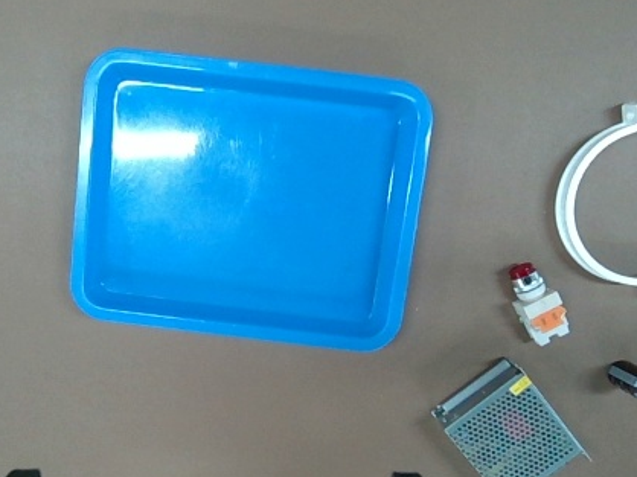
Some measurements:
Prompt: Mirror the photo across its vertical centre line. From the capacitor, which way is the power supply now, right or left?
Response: right

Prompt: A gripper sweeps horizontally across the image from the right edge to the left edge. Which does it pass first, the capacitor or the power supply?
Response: the capacitor

